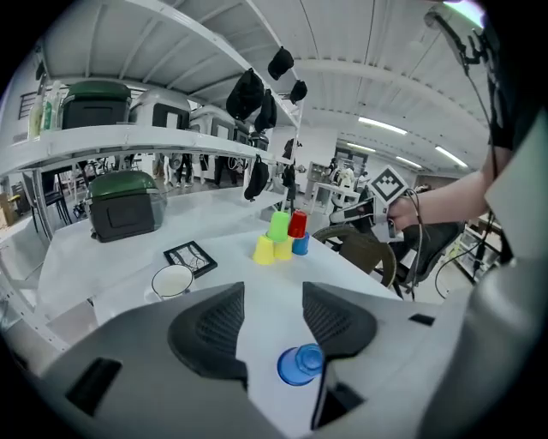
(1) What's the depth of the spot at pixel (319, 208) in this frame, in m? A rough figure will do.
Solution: About 3.5 m
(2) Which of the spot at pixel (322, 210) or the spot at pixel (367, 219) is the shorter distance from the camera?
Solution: The spot at pixel (367, 219)
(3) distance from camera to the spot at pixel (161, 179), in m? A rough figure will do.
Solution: About 3.0 m
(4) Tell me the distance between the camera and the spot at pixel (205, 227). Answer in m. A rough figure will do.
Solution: About 0.6 m
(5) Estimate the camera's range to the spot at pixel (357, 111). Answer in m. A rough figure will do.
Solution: About 2.5 m
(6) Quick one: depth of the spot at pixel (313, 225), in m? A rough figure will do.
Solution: About 2.4 m
